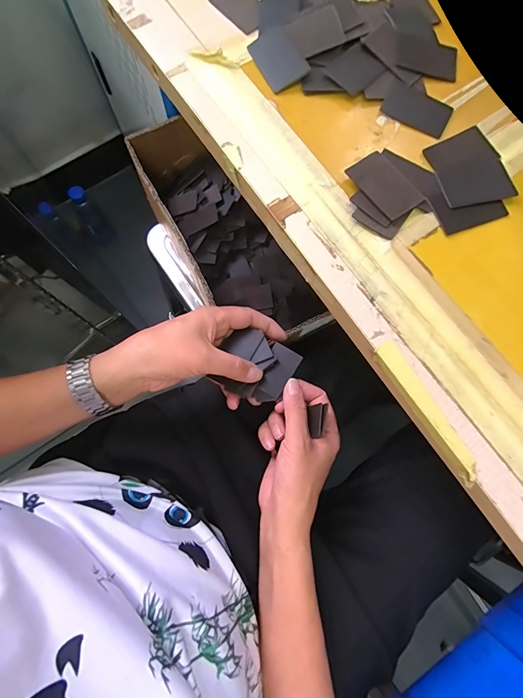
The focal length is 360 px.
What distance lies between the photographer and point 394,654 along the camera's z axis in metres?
0.369

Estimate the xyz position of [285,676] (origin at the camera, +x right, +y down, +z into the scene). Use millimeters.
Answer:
(20, 267, 290)

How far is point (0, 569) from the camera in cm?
17.6

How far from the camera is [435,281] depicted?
25.8cm

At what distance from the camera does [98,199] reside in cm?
114.6

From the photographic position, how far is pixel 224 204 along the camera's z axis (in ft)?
1.765

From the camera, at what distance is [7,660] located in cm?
15.8

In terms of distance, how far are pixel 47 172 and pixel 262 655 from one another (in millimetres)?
1250

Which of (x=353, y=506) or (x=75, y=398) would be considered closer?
(x=75, y=398)

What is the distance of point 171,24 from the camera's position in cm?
32.2

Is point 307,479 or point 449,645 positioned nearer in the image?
point 307,479

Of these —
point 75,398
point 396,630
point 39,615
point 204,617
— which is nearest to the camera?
point 39,615

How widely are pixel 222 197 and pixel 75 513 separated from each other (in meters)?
0.457

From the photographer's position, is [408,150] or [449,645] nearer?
[408,150]

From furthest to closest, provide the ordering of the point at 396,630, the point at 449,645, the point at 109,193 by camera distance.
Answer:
the point at 109,193
the point at 449,645
the point at 396,630

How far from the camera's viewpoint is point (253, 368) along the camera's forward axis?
372 mm

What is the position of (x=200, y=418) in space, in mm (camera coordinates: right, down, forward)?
(-69, 78, 402)

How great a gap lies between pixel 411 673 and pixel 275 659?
0.264m

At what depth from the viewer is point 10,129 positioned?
0.902 meters

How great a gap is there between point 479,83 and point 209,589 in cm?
47.5

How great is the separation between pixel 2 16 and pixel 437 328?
1.035 m

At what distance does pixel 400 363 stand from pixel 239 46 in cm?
30.7

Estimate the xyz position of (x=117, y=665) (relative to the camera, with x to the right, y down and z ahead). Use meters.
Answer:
(-0.076, 0.166, 0.186)
